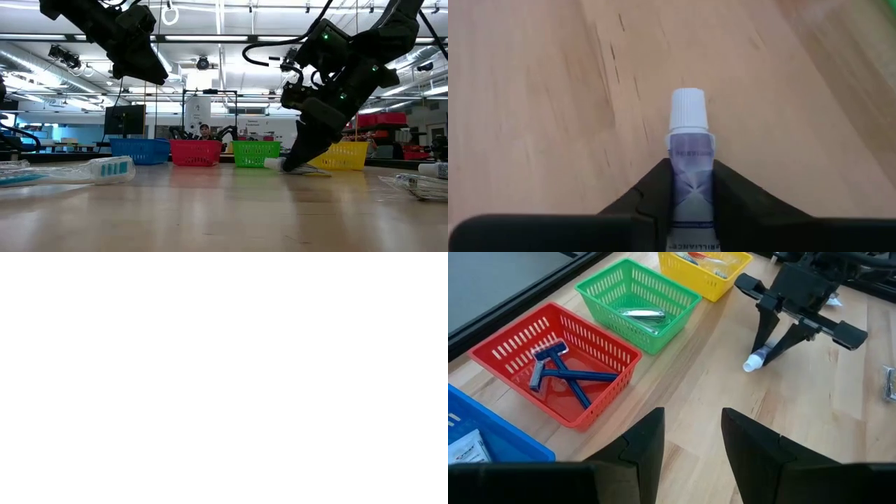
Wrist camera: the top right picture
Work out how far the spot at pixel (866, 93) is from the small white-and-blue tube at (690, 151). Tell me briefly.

9.9 centimeters

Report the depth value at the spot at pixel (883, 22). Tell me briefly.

13.1 centimeters, roughly.

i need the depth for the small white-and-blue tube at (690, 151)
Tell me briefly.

9.3 centimeters or so.

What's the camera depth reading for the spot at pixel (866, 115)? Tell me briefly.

11.6 centimeters from the camera.

